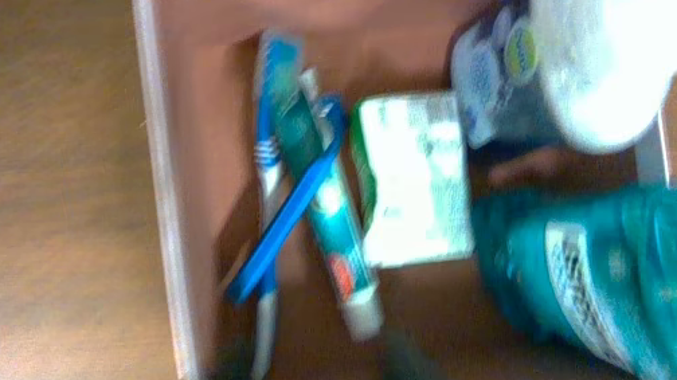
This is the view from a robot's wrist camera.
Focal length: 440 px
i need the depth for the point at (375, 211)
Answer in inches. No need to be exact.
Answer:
Somewhere near 9 inches.
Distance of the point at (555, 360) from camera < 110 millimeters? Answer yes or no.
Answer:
No.
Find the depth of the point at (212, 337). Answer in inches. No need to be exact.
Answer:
I'd estimate 8 inches.
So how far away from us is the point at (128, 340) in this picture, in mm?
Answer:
About 233 millimeters from the camera.
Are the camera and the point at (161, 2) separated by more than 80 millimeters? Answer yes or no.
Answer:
Yes.
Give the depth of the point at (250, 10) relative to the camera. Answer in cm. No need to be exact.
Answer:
Approximately 20 centimeters.
